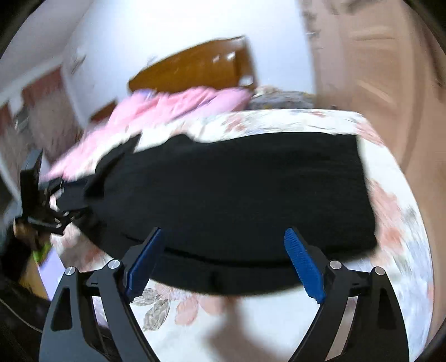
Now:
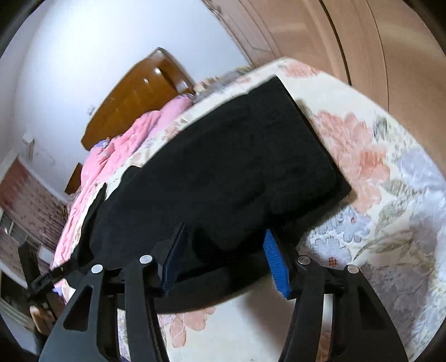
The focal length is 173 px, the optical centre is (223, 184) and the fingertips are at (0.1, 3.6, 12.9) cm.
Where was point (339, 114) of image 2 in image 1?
[386, 191]
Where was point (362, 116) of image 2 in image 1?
[401, 202]
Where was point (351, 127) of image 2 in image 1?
[390, 205]
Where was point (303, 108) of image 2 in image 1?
[362, 169]
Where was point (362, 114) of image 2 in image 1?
[401, 200]
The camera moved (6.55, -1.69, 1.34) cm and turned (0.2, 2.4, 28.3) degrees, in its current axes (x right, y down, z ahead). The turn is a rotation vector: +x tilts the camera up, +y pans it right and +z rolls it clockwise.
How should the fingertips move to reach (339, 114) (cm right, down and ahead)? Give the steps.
In image 1: (386, 191)
Lens distortion: too large to triangulate
Depth by eye: about 16.1 cm
Right of the camera: about 14.0 cm
Down from the camera: about -8.5 cm
Offset = (right, down, depth) - fingertips = (14.0, -8.5, 16.1) - (0.1, 3.6, 12.9) = (13.9, -12.1, 3.2) cm
Between the fingers? no
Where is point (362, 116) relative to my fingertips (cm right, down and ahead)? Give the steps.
In image 1: (401, 202)
Lens distortion: too large to triangulate
Depth by eye: about 14.0 cm
Right of the camera: about 16.1 cm
Down from the camera: about -8.0 cm
Offset = (right, down, depth) - fingertips = (16.1, -8.0, 14.0) - (0.1, 3.6, 12.9) = (16.0, -11.6, 1.1) cm
Between the fingers? no
